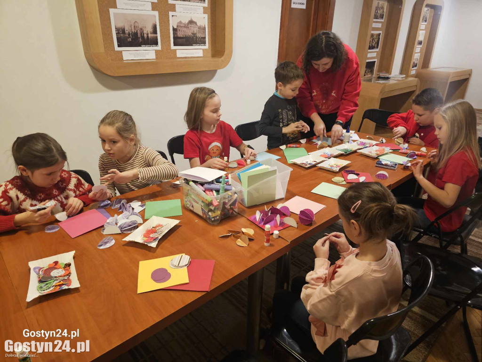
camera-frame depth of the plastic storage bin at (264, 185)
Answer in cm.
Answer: roughly 148.6 cm
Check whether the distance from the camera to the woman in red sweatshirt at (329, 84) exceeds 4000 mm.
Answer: nope
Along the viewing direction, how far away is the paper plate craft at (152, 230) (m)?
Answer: roughly 1.327 m
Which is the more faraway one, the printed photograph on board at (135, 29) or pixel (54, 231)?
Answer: the printed photograph on board at (135, 29)
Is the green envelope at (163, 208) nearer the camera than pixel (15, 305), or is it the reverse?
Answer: pixel (15, 305)
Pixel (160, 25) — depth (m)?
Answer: roughly 2.451 m
